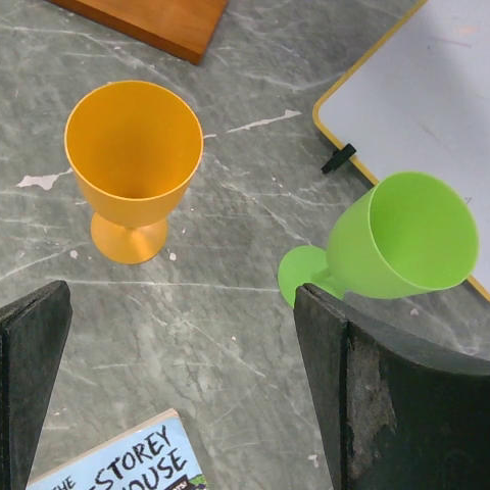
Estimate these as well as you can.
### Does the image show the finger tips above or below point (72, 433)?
In the image, the finger tips are above point (72, 433).

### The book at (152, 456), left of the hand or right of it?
I'm going with left.

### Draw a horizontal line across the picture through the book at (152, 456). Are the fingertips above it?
Yes.

